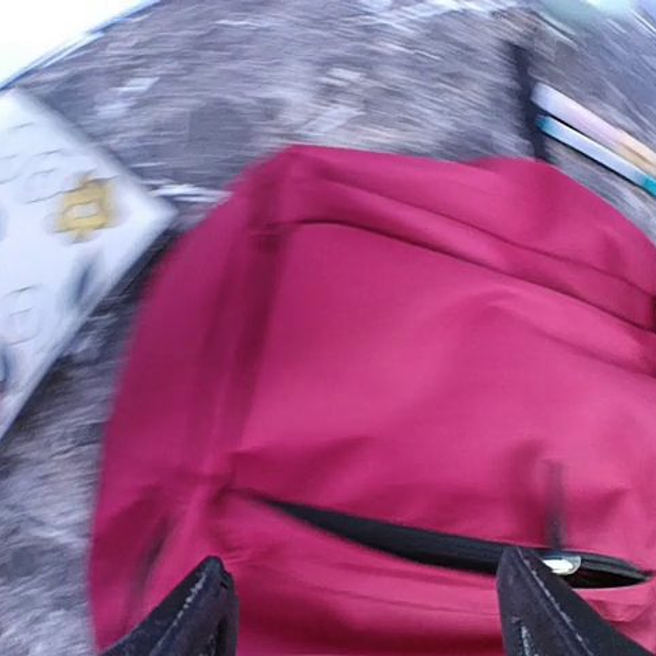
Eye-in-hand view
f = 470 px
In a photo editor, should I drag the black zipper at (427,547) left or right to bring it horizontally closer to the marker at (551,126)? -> Right
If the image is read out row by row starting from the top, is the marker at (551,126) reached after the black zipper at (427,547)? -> No
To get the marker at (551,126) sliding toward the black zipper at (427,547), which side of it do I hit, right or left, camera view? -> Right
